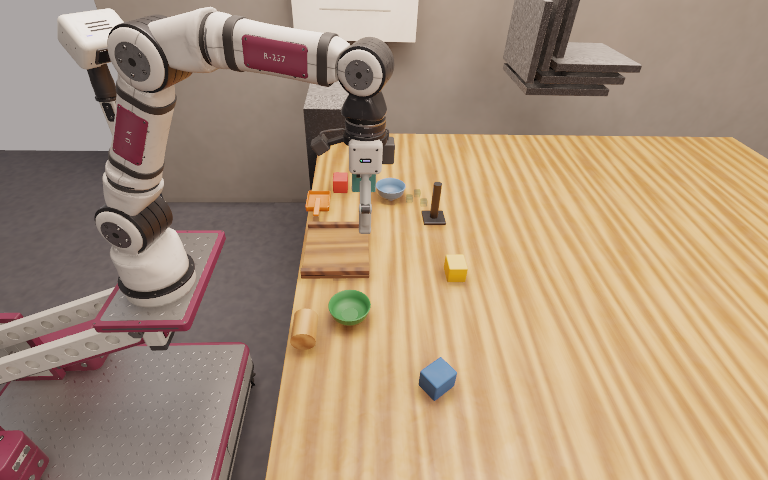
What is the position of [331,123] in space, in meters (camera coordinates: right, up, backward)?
(-0.213, 0.472, -1.693)

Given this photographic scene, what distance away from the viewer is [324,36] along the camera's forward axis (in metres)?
0.57

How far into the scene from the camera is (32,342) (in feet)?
4.32

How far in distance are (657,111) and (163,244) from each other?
9.016 ft

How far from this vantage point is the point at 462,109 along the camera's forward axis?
2.43m

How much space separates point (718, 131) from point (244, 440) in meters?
3.14

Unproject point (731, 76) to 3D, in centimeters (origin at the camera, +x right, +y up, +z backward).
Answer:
(198.4, 93.3, -238.7)

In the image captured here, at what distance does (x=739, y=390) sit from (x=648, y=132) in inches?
84.56

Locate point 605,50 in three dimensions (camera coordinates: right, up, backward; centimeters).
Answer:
(100.1, 85.7, -189.0)

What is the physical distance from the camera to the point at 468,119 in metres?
2.47

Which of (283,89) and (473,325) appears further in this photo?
(283,89)

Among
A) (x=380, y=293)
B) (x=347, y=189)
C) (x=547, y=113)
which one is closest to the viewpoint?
(x=380, y=293)

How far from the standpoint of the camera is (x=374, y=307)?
1.03m

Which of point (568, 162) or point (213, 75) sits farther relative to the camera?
point (213, 75)

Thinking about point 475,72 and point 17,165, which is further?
point 17,165

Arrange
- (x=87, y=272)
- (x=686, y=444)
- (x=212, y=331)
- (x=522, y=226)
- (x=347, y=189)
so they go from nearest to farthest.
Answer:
(x=686, y=444) < (x=522, y=226) < (x=347, y=189) < (x=212, y=331) < (x=87, y=272)

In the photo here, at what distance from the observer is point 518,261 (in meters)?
1.19

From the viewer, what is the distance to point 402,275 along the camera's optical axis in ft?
3.70

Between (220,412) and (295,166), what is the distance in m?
1.60

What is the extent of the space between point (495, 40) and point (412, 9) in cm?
49.4

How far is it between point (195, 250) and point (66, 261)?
5.393 feet

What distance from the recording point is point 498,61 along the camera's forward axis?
2.27m

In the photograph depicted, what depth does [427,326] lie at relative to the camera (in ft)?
3.25
